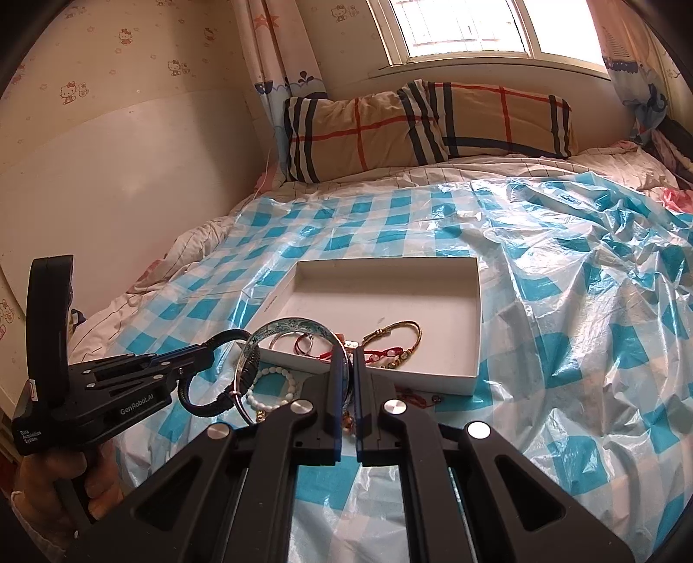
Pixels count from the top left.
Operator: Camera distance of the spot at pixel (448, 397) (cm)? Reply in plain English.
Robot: Roughly 23.0 cm.
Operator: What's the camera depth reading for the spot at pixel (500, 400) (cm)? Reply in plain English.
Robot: Its depth is about 20.0 cm.
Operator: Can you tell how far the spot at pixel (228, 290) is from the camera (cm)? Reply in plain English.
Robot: Roughly 47.7 cm.
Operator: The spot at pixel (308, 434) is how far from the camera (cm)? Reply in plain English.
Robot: I'd say 7.1 cm.
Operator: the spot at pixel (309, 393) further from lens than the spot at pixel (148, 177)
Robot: No
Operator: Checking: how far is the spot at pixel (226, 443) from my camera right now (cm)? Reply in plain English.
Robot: 6.1 cm or so.
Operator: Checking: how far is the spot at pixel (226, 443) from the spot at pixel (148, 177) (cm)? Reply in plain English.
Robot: My estimate is 104.1 cm.
